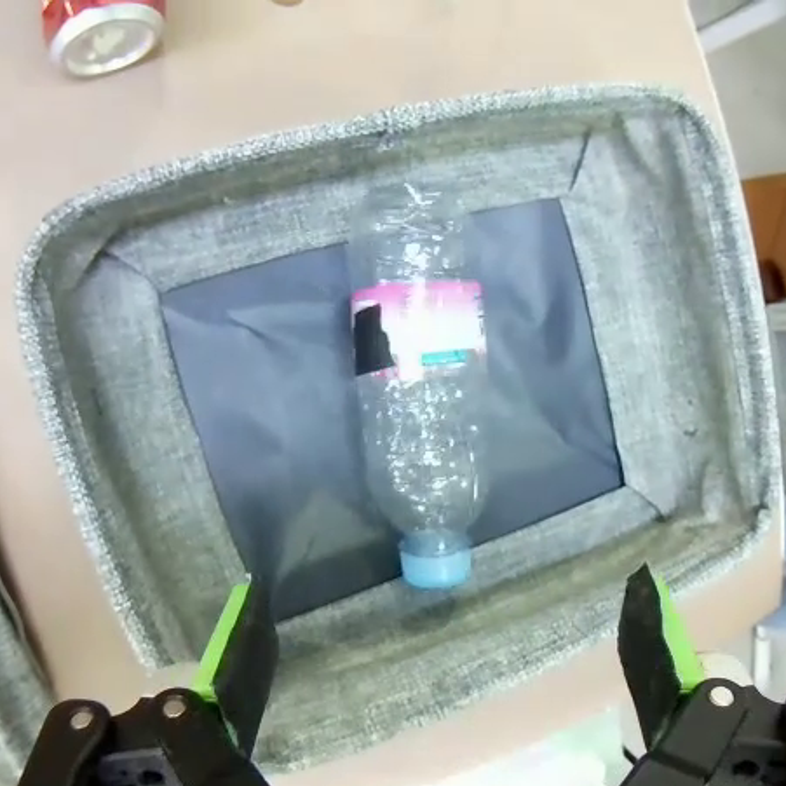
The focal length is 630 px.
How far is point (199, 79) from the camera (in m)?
0.252
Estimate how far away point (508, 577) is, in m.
0.312
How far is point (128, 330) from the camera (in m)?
0.247
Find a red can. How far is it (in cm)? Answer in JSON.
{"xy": [93, 35], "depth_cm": 20.5}
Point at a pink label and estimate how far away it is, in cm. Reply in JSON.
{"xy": [433, 326], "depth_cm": 24.8}
